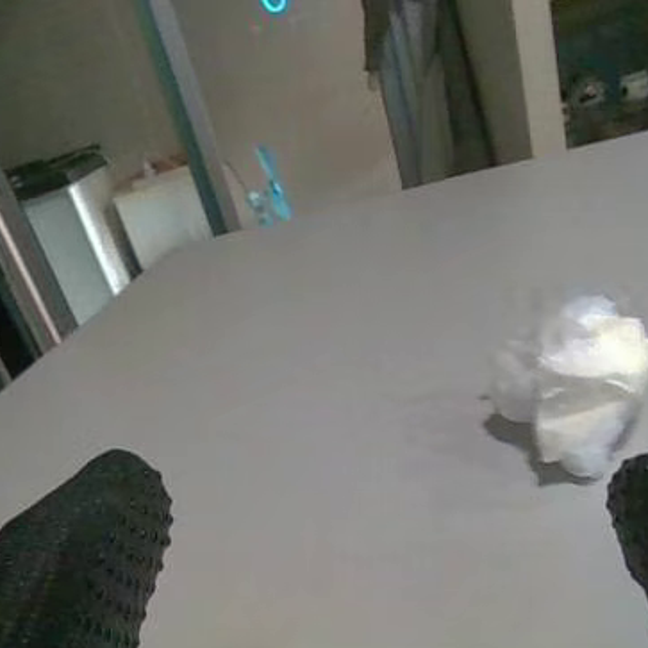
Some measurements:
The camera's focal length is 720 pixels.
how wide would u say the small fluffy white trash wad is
approx. 48 mm
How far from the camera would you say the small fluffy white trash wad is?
approx. 219 mm
